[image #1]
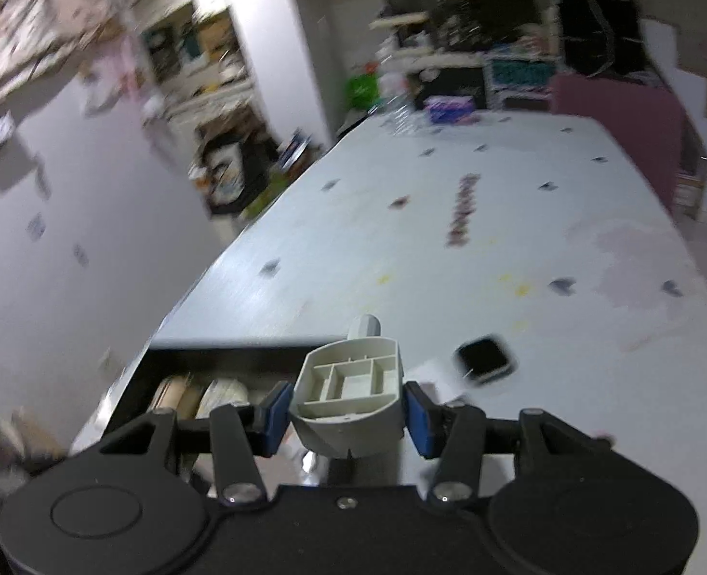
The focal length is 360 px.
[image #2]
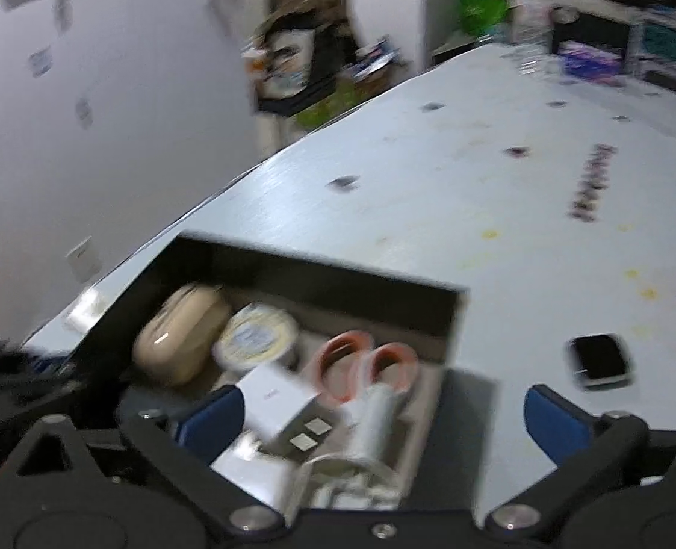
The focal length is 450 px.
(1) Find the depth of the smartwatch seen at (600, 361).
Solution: 25.9 centimeters
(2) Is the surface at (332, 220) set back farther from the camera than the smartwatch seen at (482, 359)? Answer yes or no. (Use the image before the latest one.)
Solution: Yes
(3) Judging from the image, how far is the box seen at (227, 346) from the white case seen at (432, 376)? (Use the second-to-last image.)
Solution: 16.4 centimeters
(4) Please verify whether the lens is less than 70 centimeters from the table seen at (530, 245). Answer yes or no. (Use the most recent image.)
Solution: Yes
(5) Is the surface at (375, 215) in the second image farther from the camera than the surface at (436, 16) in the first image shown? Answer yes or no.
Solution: No
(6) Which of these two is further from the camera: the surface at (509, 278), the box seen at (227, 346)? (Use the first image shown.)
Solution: The surface at (509, 278)
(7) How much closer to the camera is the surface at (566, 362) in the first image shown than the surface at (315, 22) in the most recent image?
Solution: 112.2 centimeters
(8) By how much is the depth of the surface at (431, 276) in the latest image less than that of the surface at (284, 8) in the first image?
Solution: 124.4 centimeters
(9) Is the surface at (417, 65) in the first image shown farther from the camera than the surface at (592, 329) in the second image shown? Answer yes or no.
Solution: Yes
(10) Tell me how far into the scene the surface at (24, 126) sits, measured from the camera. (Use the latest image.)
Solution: 82.3 centimeters
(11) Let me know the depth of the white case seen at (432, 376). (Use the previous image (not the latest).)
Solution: 26.6 centimeters
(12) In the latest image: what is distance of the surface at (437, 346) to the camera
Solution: 27.3 centimeters
